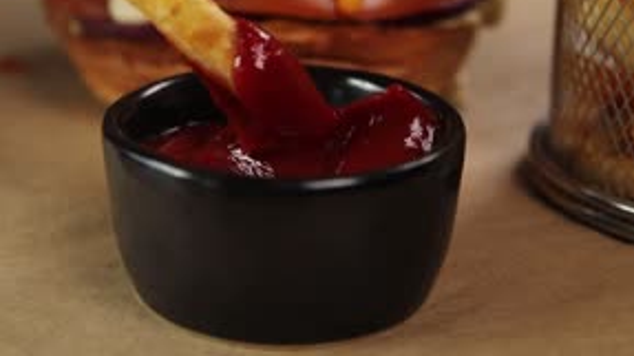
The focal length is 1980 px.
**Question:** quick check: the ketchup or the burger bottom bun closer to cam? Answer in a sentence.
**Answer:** The closer one is the ketchup.

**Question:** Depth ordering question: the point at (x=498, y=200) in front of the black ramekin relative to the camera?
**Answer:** Nope

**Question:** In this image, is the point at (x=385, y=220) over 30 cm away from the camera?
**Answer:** Yep

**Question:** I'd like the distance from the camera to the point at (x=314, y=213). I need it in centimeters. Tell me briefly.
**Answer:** 37.5 cm.

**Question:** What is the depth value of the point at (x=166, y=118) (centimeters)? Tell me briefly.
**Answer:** Roughly 41.9 cm.

